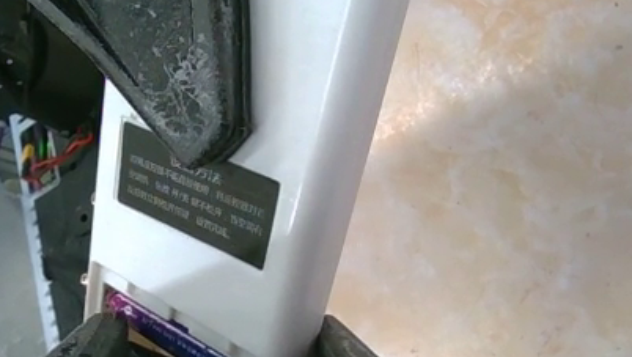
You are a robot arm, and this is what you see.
farther of the spot at (19, 158) and the spot at (279, 216)	The spot at (19, 158).
the spot at (150, 191) or the spot at (332, 117) farther away	The spot at (150, 191).
camera-to-spot at (301, 205) distance	4.4 inches.
the spot at (19, 158) → the spot at (332, 117) length	17.5 inches.
range to the spot at (66, 24)	4.5 inches.
viewer distance to the spot at (307, 200)	4.4 inches.
